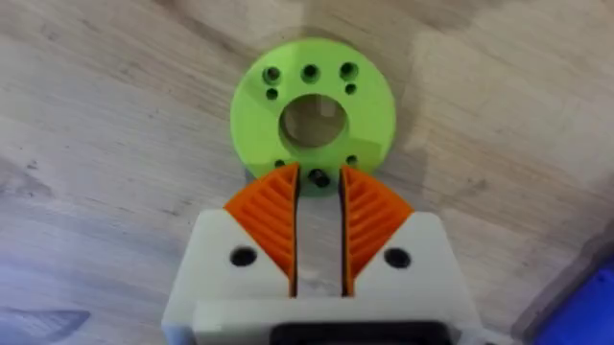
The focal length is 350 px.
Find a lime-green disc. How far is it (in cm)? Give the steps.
Position in the image: (314, 66)
Endpoints: (237, 87), (391, 143)
Size in the image = sqrt((391 - 237)**2 + (143 - 87)**2) = 164 px
Actual size ~ 9.1 cm
Depth = focal length * actual size / size in the image = 350 * 9.1 / 164 = 19.4 cm
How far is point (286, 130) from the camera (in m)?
0.202
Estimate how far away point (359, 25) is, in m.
0.187
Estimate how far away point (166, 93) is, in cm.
19.8
